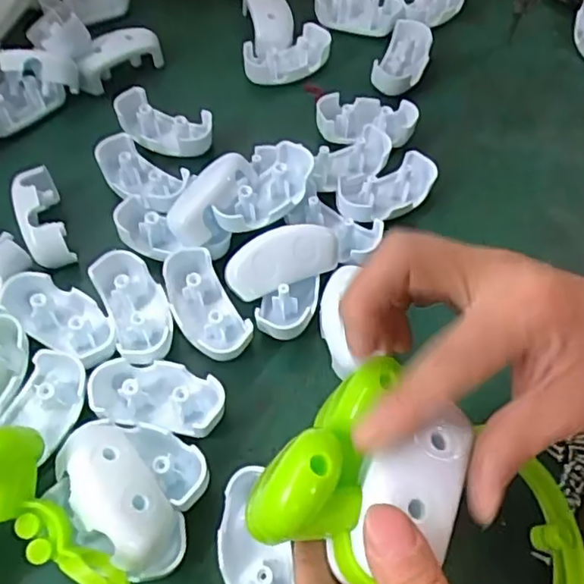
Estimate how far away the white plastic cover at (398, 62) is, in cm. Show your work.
Opposite edges: (423, 23), (383, 94)
Actual size: about 6.1 cm
Size in the image = sqrt((423 - 383)^2 + (94 - 23)^2) = 81 px
Focal length: about 600 px
Depth = focal length * actual size / size in the image = 600 * 6.1 / 81 = 45.2 cm
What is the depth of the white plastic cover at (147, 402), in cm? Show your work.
Opposite edges: (88, 380), (224, 408)
Actual size: about 7.2 cm
Size in the image = sqrt((224 - 88)^2 + (408 - 380)^2) = 139 px
Depth = focal length * actual size / size in the image = 600 * 7.2 / 139 = 31.1 cm
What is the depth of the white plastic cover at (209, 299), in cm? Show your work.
Opposite edges: (172, 253), (236, 357)
Actual size: about 6.8 cm
Size in the image = sqrt((236 - 172)^2 + (357 - 253)^2) = 122 px
Depth = focal length * actual size / size in the image = 600 * 6.8 / 122 = 33.4 cm
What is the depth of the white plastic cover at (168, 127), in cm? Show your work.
Opposite edges: (113, 107), (212, 141)
Actual size: about 7.0 cm
Size in the image = sqrt((212 - 113)^2 + (141 - 107)^2) = 105 px
Depth = focal length * actual size / size in the image = 600 * 7.0 / 105 = 40.0 cm
